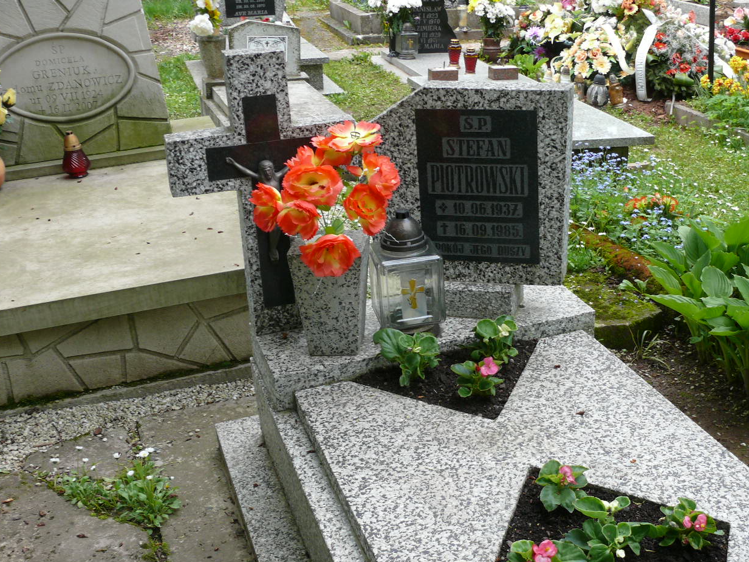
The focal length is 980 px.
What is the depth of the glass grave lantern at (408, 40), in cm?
753.5
